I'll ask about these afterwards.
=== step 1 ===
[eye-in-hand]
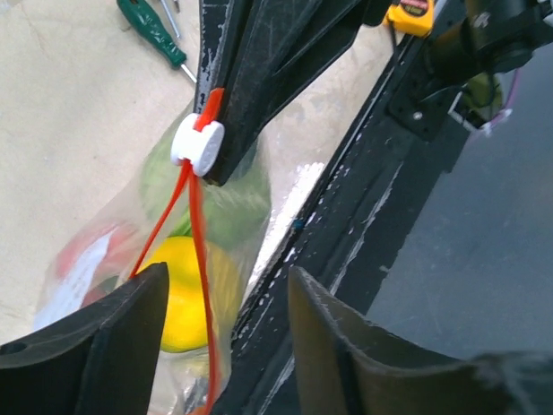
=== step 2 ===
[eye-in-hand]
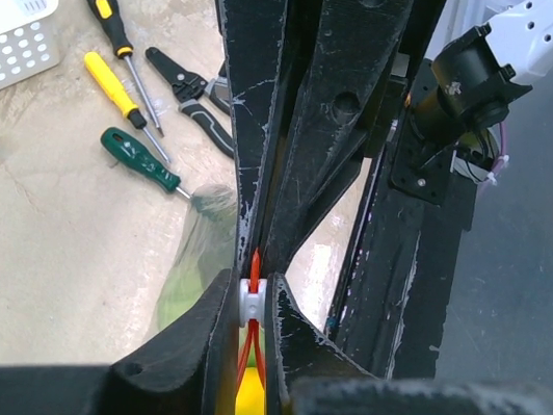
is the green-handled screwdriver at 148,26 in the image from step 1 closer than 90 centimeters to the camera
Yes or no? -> yes
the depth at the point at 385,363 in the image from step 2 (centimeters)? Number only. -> 44.5
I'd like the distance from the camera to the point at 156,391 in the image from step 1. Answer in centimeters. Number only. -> 36.4
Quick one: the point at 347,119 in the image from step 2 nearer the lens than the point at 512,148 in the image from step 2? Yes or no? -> yes
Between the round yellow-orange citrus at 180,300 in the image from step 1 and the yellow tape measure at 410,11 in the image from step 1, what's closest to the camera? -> round yellow-orange citrus
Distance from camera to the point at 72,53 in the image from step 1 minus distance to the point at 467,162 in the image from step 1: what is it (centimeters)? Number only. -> -13.2
